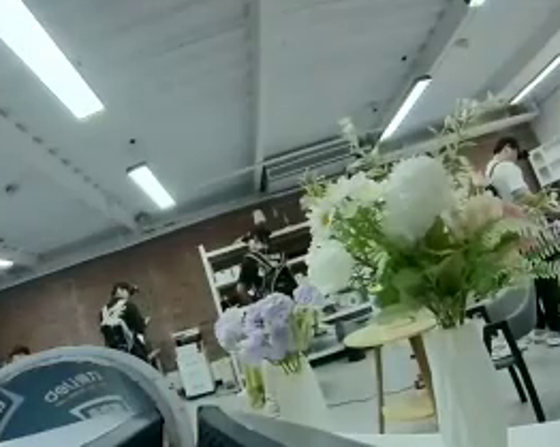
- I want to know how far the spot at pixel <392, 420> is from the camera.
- Looks like 63.4 inches.
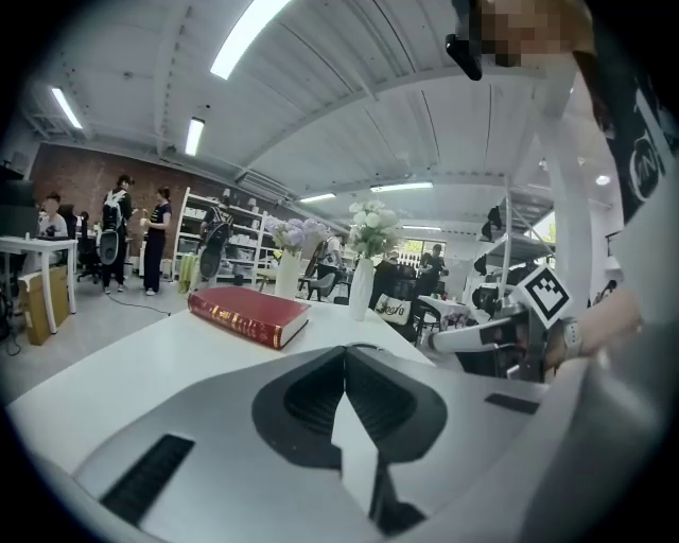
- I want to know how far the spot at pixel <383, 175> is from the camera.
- Looks like 117.4 inches.
